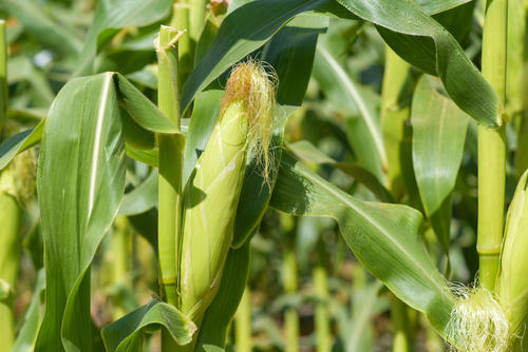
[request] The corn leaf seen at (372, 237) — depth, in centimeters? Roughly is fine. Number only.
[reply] 103
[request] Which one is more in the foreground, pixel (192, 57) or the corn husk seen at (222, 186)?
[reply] corn husk seen at (222, 186)
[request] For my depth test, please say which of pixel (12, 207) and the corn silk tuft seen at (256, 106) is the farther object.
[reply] pixel (12, 207)
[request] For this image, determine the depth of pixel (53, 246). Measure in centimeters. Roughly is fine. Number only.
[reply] 91
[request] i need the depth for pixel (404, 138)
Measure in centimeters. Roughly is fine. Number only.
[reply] 131
